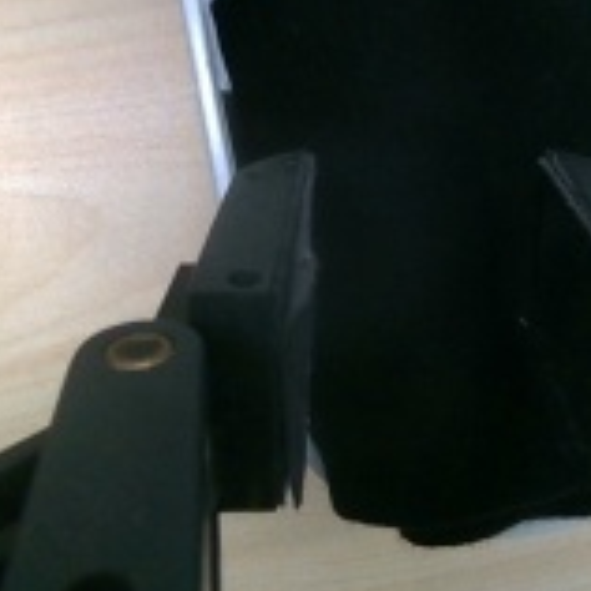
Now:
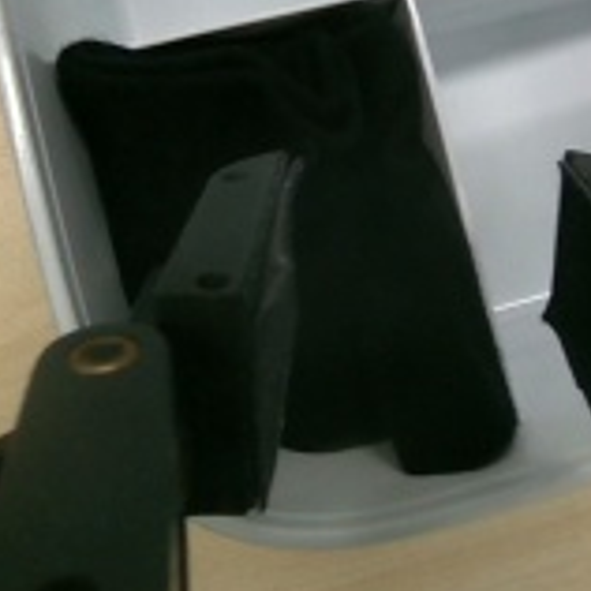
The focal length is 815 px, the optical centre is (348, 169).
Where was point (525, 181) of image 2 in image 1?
out of view
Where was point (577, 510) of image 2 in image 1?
out of view
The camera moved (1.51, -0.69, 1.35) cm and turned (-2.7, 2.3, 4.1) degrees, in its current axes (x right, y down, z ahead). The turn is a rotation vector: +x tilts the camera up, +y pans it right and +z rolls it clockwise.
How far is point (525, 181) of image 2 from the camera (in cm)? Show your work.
Match in image 1: out of view, so can't triangulate
Depth by eye: about 19.5 cm
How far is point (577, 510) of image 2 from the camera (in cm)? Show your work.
Match in image 1: out of view, so can't triangulate
Depth by eye: about 19.6 cm
